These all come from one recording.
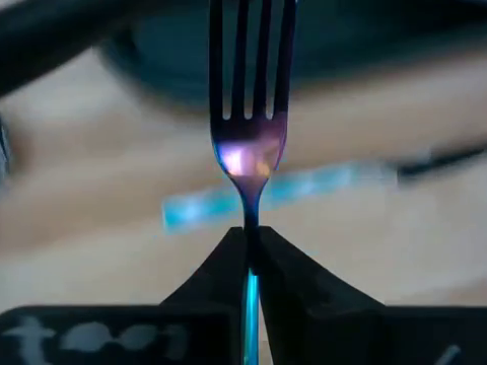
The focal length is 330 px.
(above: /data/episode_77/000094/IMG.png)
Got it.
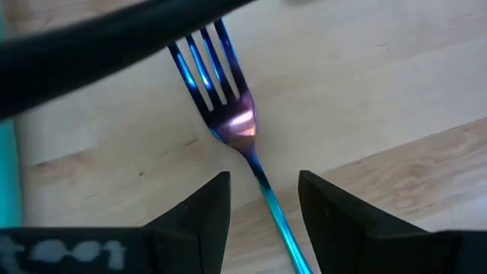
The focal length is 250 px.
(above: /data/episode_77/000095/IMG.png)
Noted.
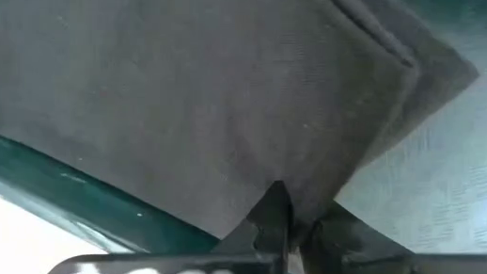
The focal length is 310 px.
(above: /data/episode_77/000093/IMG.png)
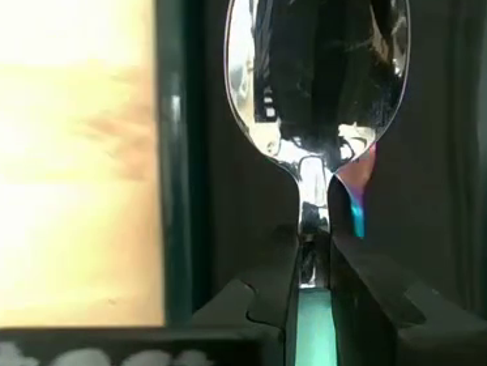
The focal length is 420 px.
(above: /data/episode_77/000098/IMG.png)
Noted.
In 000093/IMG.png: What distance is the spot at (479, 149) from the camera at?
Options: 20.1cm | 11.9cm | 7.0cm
11.9cm
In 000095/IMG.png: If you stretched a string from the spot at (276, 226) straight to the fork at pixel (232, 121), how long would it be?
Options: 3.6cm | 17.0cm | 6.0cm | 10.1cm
6.0cm
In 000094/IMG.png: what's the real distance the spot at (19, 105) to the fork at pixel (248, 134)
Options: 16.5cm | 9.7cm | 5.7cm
16.5cm
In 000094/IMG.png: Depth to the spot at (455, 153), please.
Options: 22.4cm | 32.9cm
22.4cm
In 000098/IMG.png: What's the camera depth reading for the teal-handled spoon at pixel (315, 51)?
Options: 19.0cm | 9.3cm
9.3cm
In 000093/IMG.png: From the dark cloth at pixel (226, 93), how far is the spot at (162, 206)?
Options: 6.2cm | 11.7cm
6.2cm
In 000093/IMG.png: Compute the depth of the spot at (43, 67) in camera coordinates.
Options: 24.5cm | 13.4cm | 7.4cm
13.4cm
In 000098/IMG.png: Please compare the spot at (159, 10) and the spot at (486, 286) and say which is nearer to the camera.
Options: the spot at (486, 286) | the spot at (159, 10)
the spot at (159, 10)
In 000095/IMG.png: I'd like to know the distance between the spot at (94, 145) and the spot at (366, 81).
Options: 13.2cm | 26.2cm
13.2cm
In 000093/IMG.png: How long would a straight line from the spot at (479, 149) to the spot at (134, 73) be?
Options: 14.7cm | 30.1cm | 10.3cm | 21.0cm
14.7cm
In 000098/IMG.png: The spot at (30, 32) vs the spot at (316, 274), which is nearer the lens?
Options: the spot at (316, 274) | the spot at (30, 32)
the spot at (316, 274)
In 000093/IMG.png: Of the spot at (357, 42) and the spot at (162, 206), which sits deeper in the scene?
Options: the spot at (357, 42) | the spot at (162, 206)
the spot at (162, 206)
